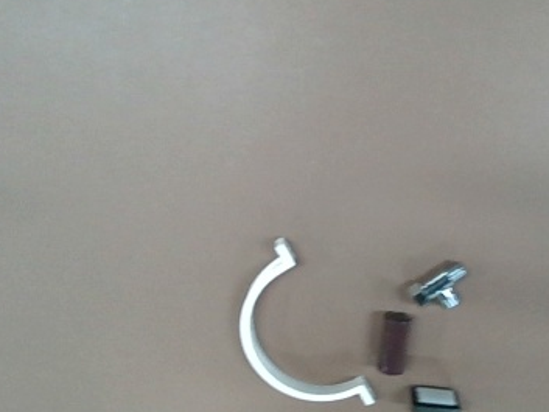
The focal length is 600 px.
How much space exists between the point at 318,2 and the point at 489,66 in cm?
17.5

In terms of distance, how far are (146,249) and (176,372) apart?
0.138 m

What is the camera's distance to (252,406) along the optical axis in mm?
661

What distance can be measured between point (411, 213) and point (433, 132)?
0.276 feet

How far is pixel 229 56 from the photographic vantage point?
59.6 cm

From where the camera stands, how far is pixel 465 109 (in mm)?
579

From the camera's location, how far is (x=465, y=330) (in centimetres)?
61.9

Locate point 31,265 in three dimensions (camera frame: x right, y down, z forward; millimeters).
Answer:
(-247, 62, 658)

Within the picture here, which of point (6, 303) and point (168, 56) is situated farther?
point (6, 303)

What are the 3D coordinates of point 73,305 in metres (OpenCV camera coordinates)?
(-0.207, 0.105, 0.661)

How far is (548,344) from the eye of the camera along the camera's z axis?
61.2 centimetres

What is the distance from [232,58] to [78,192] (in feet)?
0.675

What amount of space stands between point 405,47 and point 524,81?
12.3 centimetres

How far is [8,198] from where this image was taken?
2.124 feet

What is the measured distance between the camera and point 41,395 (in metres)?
0.685

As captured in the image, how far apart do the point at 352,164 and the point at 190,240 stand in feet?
0.600

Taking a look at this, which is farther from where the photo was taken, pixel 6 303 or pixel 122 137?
pixel 6 303

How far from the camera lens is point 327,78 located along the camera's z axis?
23.21 inches

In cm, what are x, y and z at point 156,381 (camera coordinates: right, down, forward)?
(-12.6, 19.1, 66.8)

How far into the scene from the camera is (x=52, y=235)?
65.0cm

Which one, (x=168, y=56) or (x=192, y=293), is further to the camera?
(x=192, y=293)
